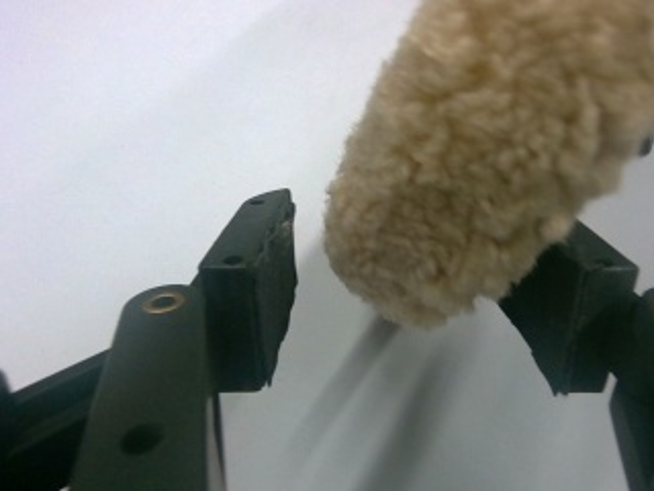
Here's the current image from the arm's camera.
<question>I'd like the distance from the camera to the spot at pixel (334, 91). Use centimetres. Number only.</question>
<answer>19.8</answer>
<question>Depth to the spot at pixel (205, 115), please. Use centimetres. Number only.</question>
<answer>19.7</answer>
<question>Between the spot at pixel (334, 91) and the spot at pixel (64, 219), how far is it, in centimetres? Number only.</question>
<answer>11.9</answer>
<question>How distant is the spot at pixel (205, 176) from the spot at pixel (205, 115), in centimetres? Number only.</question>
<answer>3.6</answer>
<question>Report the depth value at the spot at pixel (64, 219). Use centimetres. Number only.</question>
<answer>17.2</answer>
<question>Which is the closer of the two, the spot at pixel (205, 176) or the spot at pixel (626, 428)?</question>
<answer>spot at pixel (626, 428)</answer>
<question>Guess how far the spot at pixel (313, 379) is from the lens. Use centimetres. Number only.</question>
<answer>12.9</answer>
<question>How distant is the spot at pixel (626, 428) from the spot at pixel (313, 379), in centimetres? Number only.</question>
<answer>8.3</answer>
